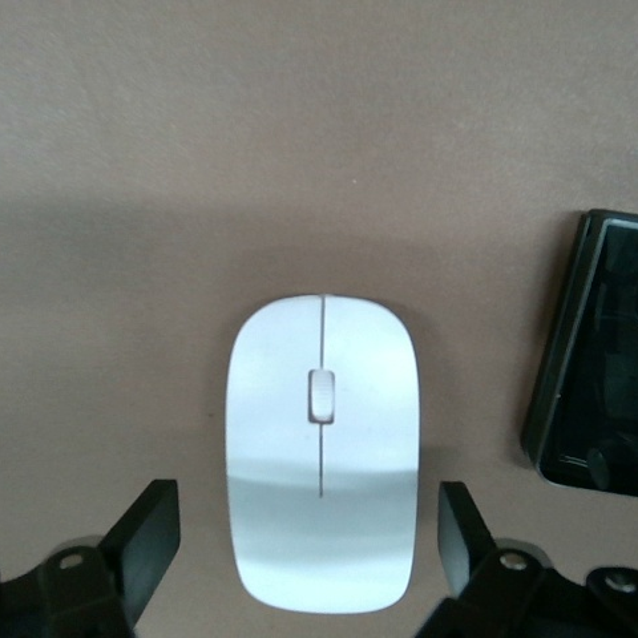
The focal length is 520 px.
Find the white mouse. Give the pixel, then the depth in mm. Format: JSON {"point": [322, 452], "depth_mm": 143}
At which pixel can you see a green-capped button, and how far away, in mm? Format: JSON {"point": null, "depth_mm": null}
